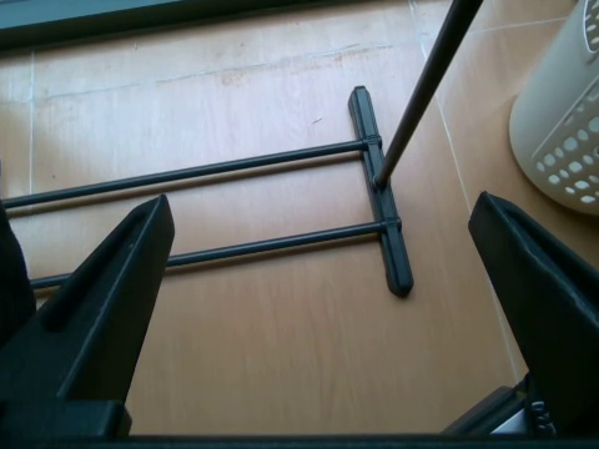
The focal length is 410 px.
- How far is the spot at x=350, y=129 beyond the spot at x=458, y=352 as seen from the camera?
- About 11.9 centimetres.
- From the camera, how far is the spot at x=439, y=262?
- About 72.2 centimetres.
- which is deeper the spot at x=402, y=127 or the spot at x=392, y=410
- The spot at x=392, y=410.
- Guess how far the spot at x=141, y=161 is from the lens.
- About 79.2 centimetres.
